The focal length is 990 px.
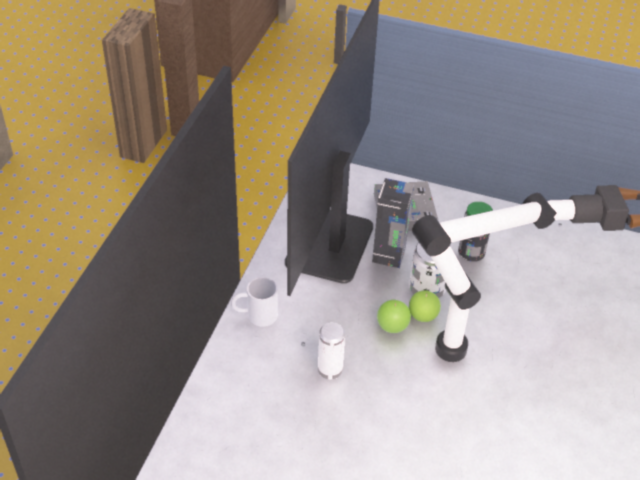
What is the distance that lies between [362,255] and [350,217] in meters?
0.125

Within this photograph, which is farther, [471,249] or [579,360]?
[471,249]

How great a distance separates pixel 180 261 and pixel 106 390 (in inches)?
16.24

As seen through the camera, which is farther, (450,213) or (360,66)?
(450,213)

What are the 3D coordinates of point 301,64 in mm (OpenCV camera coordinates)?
(-78, -743, 4215)

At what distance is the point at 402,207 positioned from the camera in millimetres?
2209

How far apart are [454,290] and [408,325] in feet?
0.842

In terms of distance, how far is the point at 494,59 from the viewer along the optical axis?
266.5 cm

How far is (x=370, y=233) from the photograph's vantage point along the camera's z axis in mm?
2416

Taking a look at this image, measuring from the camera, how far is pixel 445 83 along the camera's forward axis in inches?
109.06

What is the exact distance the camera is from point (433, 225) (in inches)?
72.81

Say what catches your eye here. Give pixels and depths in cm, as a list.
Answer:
- monitor (330, 168): 216.5 cm
- can (331, 350): 204.5 cm

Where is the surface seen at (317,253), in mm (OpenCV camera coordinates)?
(-6, 32, 2363)

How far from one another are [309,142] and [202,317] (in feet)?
3.437

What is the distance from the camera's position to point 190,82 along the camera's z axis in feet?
12.056

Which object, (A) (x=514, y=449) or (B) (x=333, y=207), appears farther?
(B) (x=333, y=207)

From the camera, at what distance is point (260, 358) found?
7.074 feet

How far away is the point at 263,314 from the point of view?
2188 mm
